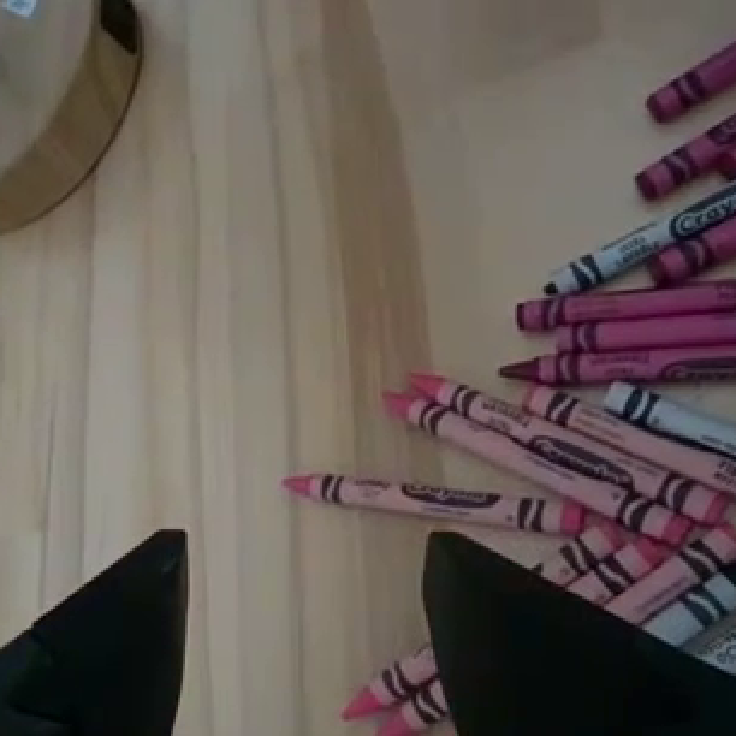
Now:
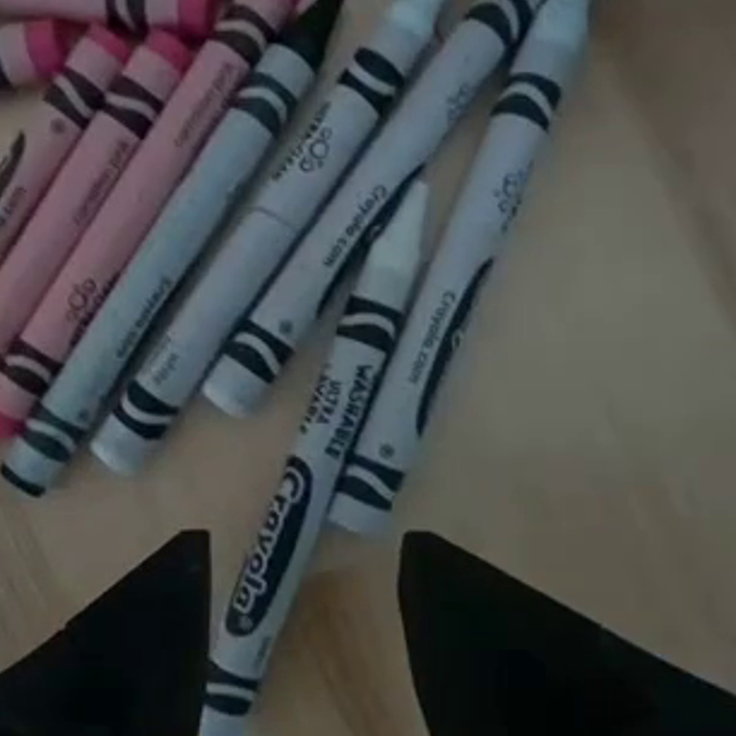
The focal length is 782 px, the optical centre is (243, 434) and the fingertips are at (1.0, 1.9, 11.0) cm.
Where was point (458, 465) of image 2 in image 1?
out of view
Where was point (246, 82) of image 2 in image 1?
[694, 590]
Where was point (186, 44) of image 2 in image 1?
[660, 553]
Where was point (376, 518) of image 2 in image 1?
out of view
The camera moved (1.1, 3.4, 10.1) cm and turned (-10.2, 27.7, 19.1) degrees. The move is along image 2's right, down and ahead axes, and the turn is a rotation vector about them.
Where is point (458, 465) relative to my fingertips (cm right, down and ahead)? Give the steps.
Same point in image 1: out of view, so can't triangulate
Depth: about 12.2 cm
Right of the camera = (x - centre x) * depth / focal length = (458 - 243) * 12.2 / 782 = 3.4 cm
Down from the camera = (y - centre y) * depth / focal length = (465 - 434) * 12.2 / 782 = 0.5 cm
From the fingertips = (right, down, depth) - fingertips = (3.4, 0.5, 12.2) - (1.0, 1.9, 11.0) = (2.4, -1.4, 1.2) cm
Between the fingers? no
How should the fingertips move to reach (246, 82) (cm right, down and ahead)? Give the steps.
Same point in image 1: (694, 590)
Lens distortion: small
Without the rotation = (694, 590) rotated by (10.2, -27.7, -19.1) degrees = (278, 362)
Disparity in y = 362 - 82 = 280 px
Pixels from centre = 362 - 434 = -72 px
Depth = (focal length * move down - pixels from centre * move ahead) / disparity = (782 * 3.4 - (-72) * 10.1) / 280 = (2658.8 - (-727.2)) / 280 = 3386 / 280 = 12.1 cm
Right of the camera = (x - centre x) * depth / focal length = (246 - 243) * 12.1 / 782 = 0.0 cm
Down from the camera = (y - centre y) * depth / focal length = (82 - 434) * 12.1 / 782 = -5.4 cm
From the fingertips = (right, down, depth) - fingertips = (0.0, -5.4, 12.1) - (1.0, 1.9, 11.0) = (-1.0, -7.3, 1.1) cm
Between the fingers? no
